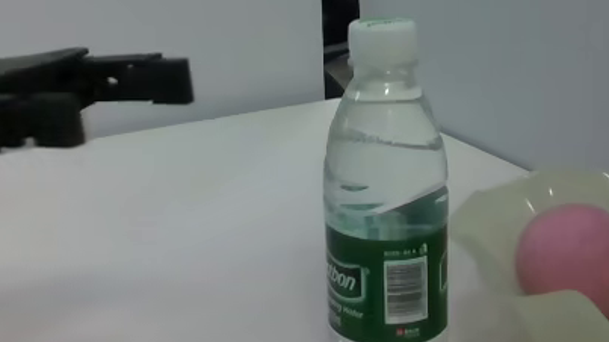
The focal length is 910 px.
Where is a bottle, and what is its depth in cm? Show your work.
Position in the image: (386, 214)
Opposite edges: (324, 208), (448, 208)
Size in pixels = 448 − 324 = 124 px
Real size ≈ 5.7 cm
Distance from the camera = focal length × real size ÷ size in pixels = 910 × 5.7 ÷ 124 = 41.8 cm
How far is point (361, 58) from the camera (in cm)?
41.1
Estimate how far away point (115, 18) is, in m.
0.857
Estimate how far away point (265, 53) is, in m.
0.930
